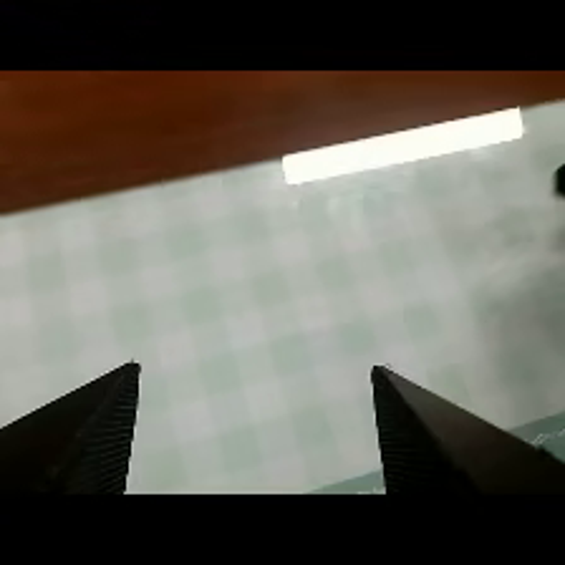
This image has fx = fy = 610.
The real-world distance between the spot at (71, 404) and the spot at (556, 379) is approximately 26 in.
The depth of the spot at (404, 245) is 27 in.
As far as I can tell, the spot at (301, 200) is 28 in from the camera.
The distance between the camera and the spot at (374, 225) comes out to 28 in.
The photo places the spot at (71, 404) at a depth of 4 in.
